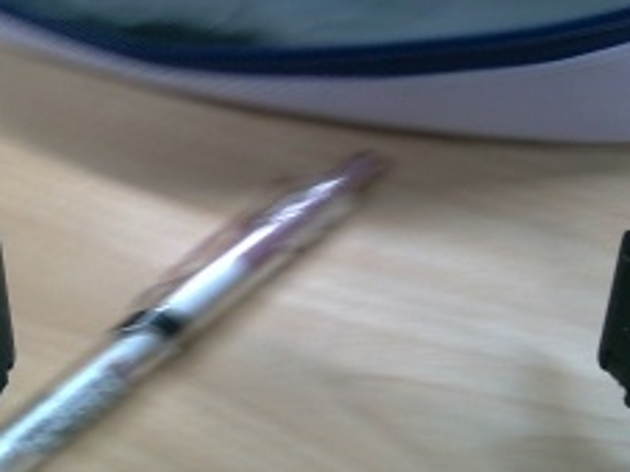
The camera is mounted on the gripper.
Give me the depth of the pen at <181, 312>.
(1) 22.3 cm
(2) 12.4 cm
=> (2)
How far back from the lens is the surface at <573, 378>?
(1) 11.6 cm
(2) 6.1 cm
(3) 42.3 cm
(4) 22.2 cm
=> (1)
What distance is the surface at <117, 381> from the camera at?
(1) 11.9 cm
(2) 23.2 cm
(3) 6.1 cm
=> (1)
Estimate depth: the surface at <592, 423>.
(1) 2.3 cm
(2) 11.3 cm
(3) 5.1 cm
(4) 24.6 cm
=> (2)
How far does the camera sit from the surface at <276, 59>?
(1) 10.7 cm
(2) 47.9 cm
(3) 22.7 cm
(4) 101.3 cm
=> (1)
Along the viewing direction, how far away is the surface at <137, 315>?
(1) 22.5 cm
(2) 3.8 cm
(3) 12.4 cm
(4) 6.9 cm
=> (3)
